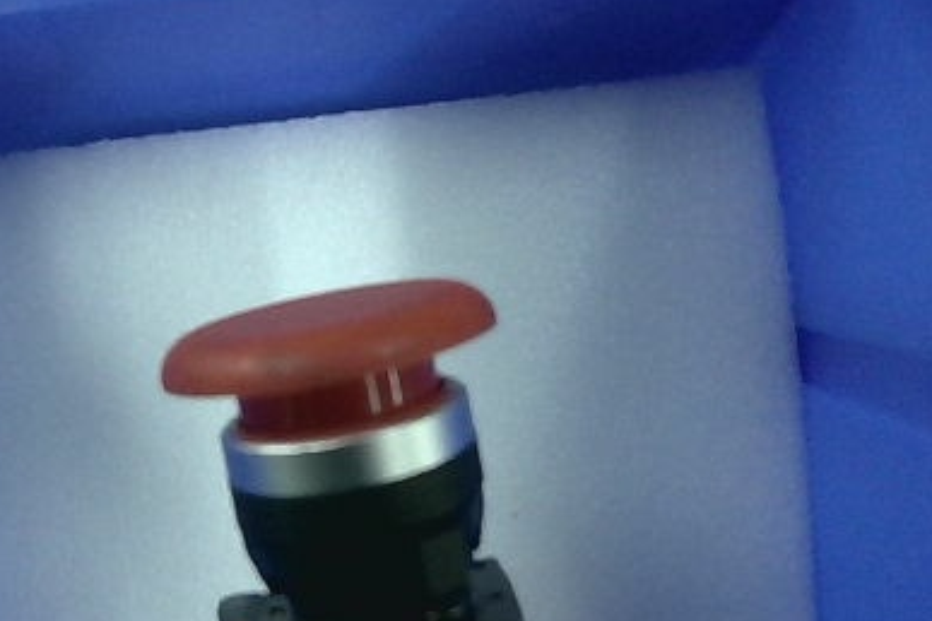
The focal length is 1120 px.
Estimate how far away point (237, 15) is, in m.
0.184
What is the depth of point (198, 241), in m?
0.219
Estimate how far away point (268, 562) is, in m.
0.137
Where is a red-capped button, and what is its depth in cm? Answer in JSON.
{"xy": [328, 364], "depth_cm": 12.9}
